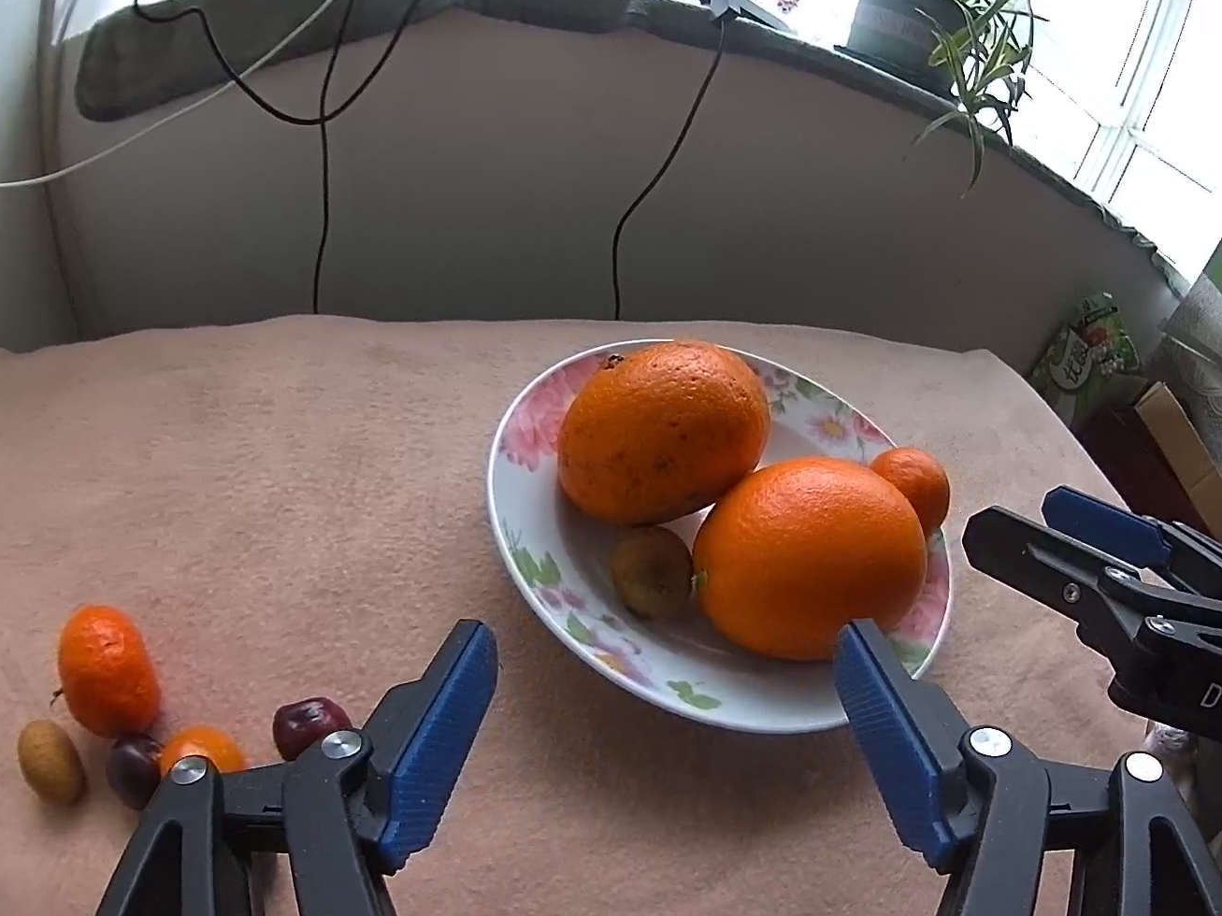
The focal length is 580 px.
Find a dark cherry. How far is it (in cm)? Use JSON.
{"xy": [309, 722], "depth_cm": 12.0}
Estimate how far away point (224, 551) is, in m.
0.159
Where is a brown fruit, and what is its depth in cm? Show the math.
Position in the image: (652, 571)
Edge pixels: (646, 528), (656, 619)
Span in pixels = sqrt((656 - 646)^2 + (619 - 528)^2) = 92 px
Physical span ≈ 2.9 cm
Depth = focal length * physical span / span in pixels = 580 * 2.9 / 92 = 18.3 cm
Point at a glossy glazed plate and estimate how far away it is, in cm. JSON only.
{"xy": [528, 454], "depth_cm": 19.7}
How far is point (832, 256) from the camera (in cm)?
50.1
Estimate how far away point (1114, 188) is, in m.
1.362
